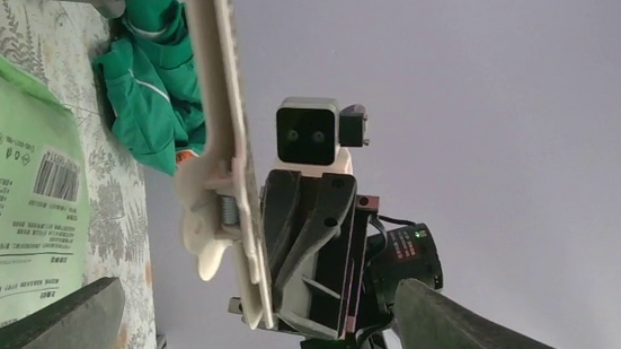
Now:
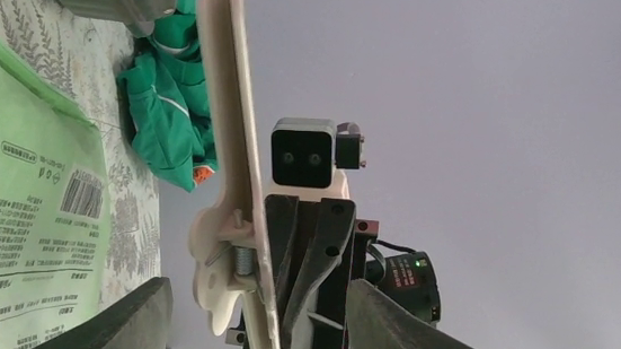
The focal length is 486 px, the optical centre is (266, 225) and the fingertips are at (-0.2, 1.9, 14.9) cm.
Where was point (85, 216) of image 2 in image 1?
[60, 199]
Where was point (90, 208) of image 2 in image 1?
[66, 191]
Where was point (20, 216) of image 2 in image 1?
out of view
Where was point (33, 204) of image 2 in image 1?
[2, 186]
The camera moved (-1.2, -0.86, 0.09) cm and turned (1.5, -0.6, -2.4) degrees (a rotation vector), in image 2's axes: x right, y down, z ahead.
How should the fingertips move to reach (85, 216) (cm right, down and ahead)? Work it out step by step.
In image 1: (60, 199)
Lens distortion: small
With the camera's turn undone = (60, 199) rotated by (-1.5, 0.6, 2.4) degrees = (67, 203)
Parallax in x = 67 - 85 = -18 px
Pixels from centre = 67 - 266 = -199 px
Depth = (focal length * move right - pixels from centre * move ahead) / parallax = (486 * (-1.2) - (-199) * 0.09) / (-18) = (-583.2 - (-17.91)) / (-18) = -565.29 / (-18) = 31.4 cm
Right of the camera = (x - centre x) * depth / focal length = (85 - 266) * 31.4 / 486 = -11.7 cm
Down from the camera = (y - centre y) * depth / focal length = (216 - 225) * 31.4 / 486 = -0.6 cm
From the fingertips = (right, down, depth) - fingertips = (-11.7, -0.6, 31.4) - (-0.2, 1.9, 14.9) = (-11.5, -2.5, 16.5) cm
Is that point where the fingertips would close? no
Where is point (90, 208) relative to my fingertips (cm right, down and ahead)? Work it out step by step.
In image 1: (66, 191)
Lens distortion: small, but the point shifts too little to triangulate reliably
Depth by eye ~ 32.3 cm
Right of the camera = (x - centre x) * depth / focal length = (90 - 266) * 32.3 / 486 = -11.7 cm
Down from the camera = (y - centre y) * depth / focal length = (208 - 225) * 32.3 / 486 = -1.1 cm
From the fingertips = (right, down, depth) - fingertips = (-11.7, -1.1, 32.3) - (-0.2, 1.9, 14.9) = (-11.5, -3.0, 17.4) cm
Is that point where the fingertips would close? no
